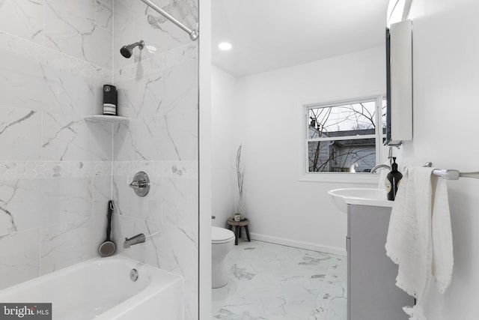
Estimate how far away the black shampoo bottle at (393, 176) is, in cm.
144.7
